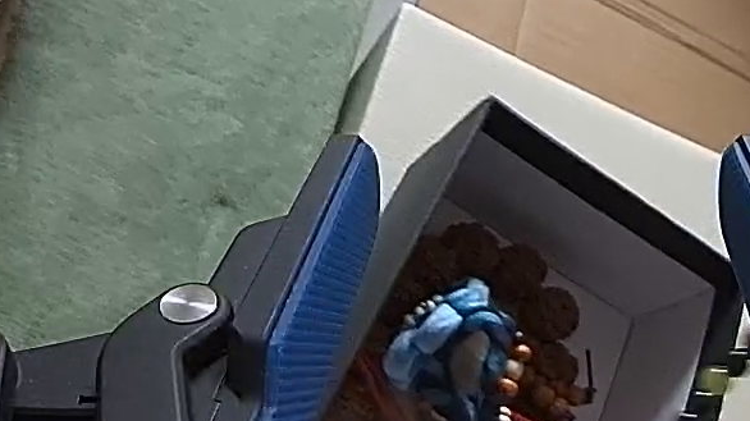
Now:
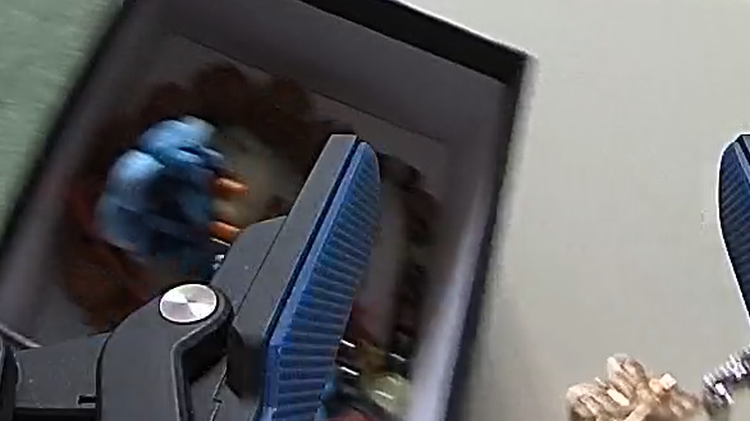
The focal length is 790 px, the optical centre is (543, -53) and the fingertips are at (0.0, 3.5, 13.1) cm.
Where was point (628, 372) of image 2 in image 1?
out of view
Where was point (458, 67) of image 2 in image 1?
[670, 260]
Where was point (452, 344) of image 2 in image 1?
out of view
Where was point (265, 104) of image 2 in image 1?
[507, 265]
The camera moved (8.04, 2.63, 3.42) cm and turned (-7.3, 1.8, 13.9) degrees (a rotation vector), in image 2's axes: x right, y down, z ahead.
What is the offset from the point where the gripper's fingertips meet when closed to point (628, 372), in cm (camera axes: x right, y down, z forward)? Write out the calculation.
Match in image 1: out of view, so can't triangulate
Estimated depth ≈ 21.9 cm
Right of the camera ≈ 2.6 cm
Down from the camera ≈ 13.2 cm
From the fingertips = (right, down, depth) - fingertips = (2.6, 13.2, 21.9) - (0.0, 3.5, 13.1) = (2.6, 9.7, 8.8) cm
Would the fingertips close on that exact spot? no
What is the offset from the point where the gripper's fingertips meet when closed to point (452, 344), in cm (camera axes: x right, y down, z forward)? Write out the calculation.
Match in image 1: out of view, so can't triangulate
Estimated depth ≈ 16.3 cm
Right of the camera ≈ -2.1 cm
Down from the camera ≈ 9.1 cm
From the fingertips = (right, down, depth) - fingertips = (-2.1, 9.1, 16.3) - (0.0, 3.5, 13.1) = (-2.1, 5.6, 3.2) cm
Would the fingertips close on that exact spot? no
